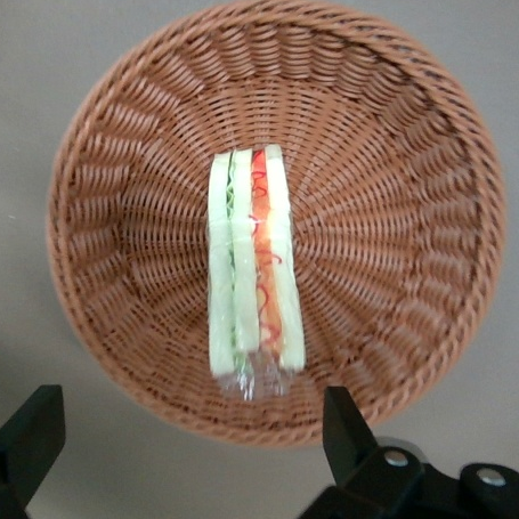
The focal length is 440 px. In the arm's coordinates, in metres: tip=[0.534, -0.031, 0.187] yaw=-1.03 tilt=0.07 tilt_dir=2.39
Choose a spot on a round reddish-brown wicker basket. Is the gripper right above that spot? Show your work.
Round reddish-brown wicker basket: pixel (395, 183)
Spot straight below the gripper: (217, 316)
Error right in the picture ≈ 0.119 m
Error up in the picture ≈ 0.071 m
Picture right, in the arm's axes = (cos(yaw), sin(yaw)) = (cos(-1.03), sin(-1.03)) = (0.515, -0.857)
Picture up, in the arm's axes = (-sin(yaw), cos(yaw)) = (0.857, 0.515)
Move = error right * picture right + error up * picture up = 0.119 * (0.515, -0.857) + 0.071 * (0.857, 0.515) = (0.122, -0.065) m
New position = tip + move = (0.534, -0.031) + (0.122, -0.065) = (0.656, -0.096) m
Distance to move = sqrt(0.122^2 + (-0.065)^2) = 0.138 m
Lined up (within 0.02 m)? 0.138 >= 0.02, so no
